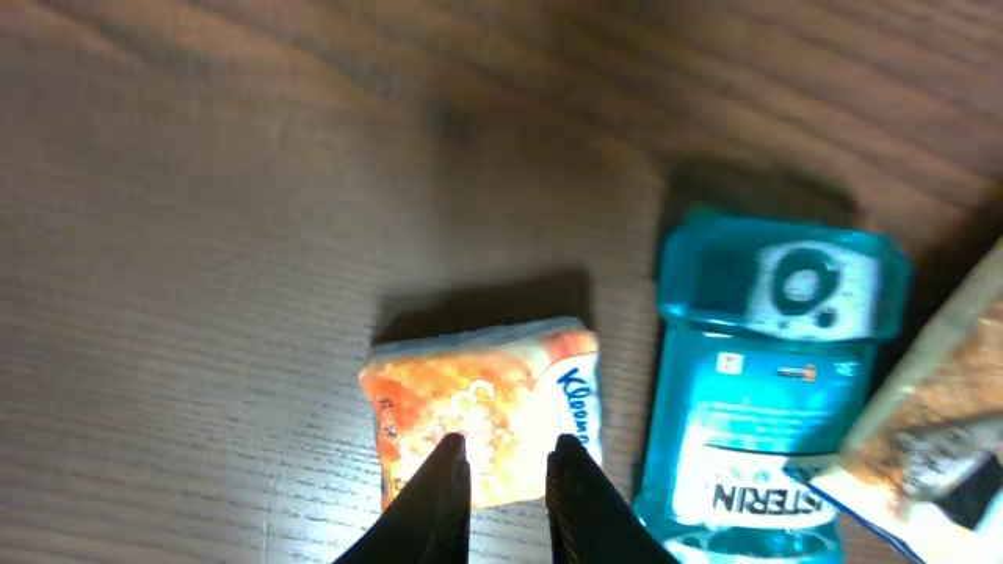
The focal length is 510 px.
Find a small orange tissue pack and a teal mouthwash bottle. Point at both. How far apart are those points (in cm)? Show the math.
Small orange tissue pack: pixel (478, 401), depth ≈ 14.7 cm
Teal mouthwash bottle: pixel (776, 392), depth ≈ 15.1 cm
Gap in the image plane ≈ 8.9 cm
Depth gap = 15.1 − 14.7 = 0.4 cm
Straight-line distance = √(gap in the image plane² + depth gap²) = √(8.9² + 0.4²) = 8.9 cm
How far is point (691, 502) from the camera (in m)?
0.16
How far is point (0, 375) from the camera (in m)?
0.16
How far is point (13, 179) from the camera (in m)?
0.15
